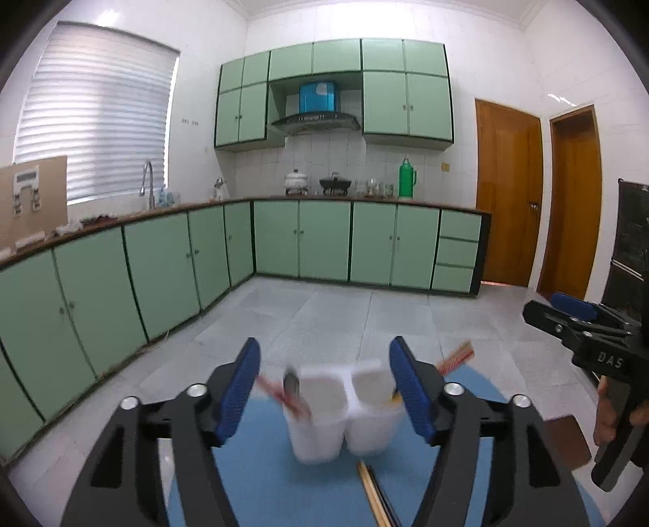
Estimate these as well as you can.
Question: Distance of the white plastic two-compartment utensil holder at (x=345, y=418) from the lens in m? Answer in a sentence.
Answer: The depth is 0.23 meters.

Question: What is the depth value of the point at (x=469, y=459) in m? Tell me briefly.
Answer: Close to 0.05 meters.

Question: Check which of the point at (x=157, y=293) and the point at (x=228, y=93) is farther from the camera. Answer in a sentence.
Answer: It would be the point at (x=228, y=93).

